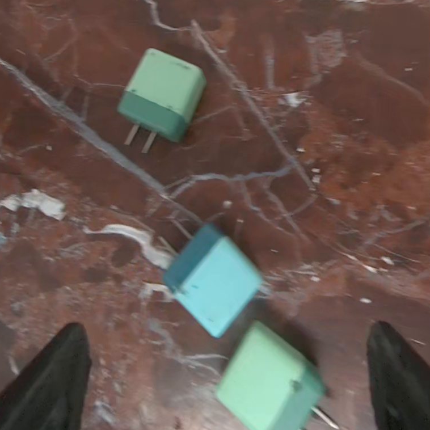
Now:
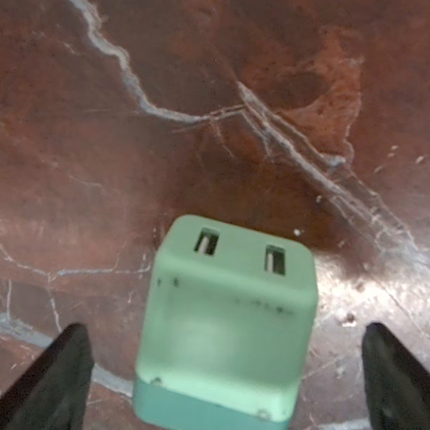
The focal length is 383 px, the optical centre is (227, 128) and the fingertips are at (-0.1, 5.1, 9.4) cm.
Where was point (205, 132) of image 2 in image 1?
[175, 34]
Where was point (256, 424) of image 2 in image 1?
[166, 112]
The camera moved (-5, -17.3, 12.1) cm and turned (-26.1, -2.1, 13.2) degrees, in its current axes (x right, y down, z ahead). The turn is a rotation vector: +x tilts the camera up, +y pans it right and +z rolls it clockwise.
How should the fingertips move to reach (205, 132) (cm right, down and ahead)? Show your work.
Match in image 1: (175, 34)
Lens distortion: small
With the camera's turn undone = (175, 34) rotated by (26.1, 2.1, -13.2) degrees = (130, -170)
Disparity in y = -170 - 132 = -302 px
Pixels from centre = -170 - 128 = -298 px
Depth = (focal length * move down - pixels from centre * move ahead) / disparity = (383 * (-17.3) - (-298) * 12.1) / (-302) = (-6625.9 - (-3605.8)) / (-302) = -3020.1 / (-302) = 10.0 cm
Right of the camera = (x - centre x) * depth / focal length = (205 - 227) * 10.0 / 383 = -0.6 cm
Down from the camera = (y - centre y) * depth / focal length = (132 - 128) * 10.0 / 383 = 0.1 cm
From the fingertips = (right, down, depth) - fingertips = (-0.6, 0.1, 10.0) - (-0.1, 5.1, 9.4) = (-0.5, -5.0, 0.6) cm
Between the fingers? no
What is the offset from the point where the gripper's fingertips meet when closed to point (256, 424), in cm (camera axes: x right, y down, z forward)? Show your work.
Match in image 1: (166, 112)
Lens distortion: small
With the camera's turn undone = (166, 112) rotated by (26.1, 2.1, -13.2) degrees = (149, -62)
Disparity in y = -62 - 424 = -486 px
Pixels from centre = -62 - 128 = -190 px
Depth = (focal length * move down - pixels from centre * move ahead) / disparity = (383 * (-17.3) - (-190) * 12.1) / (-486) = (-6625.9 - (-2299)) / (-486) = -4326.9 / (-486) = 8.9 cm
Right of the camera ≈ 0.7 cm
Down from the camera ≈ 6.5 cm
From the fingertips = (right, down, depth) - fingertips = (0.7, 6.5, 8.9) - (-0.1, 5.1, 9.4) = (0.8, 1.4, -0.5) cm
Between the fingers? yes
